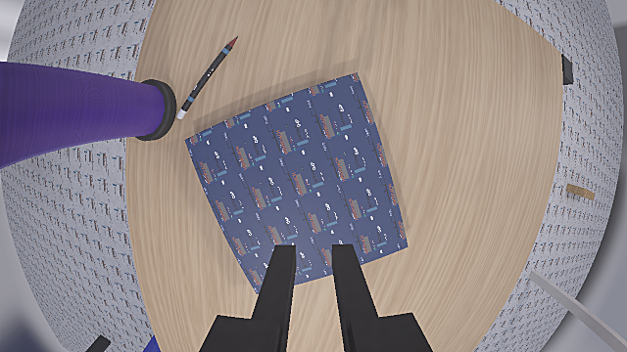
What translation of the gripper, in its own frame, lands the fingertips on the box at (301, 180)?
It's 1.4 centimetres to the left, 2.1 centimetres up and 14.0 centimetres forward.
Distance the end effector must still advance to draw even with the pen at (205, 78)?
I'd say 15.7 centimetres.
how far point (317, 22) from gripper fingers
28.3 centimetres.
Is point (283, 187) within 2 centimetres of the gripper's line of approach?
nope
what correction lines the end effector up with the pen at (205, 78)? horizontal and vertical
Approximately 14.2 centimetres to the left and 15.4 centimetres up.
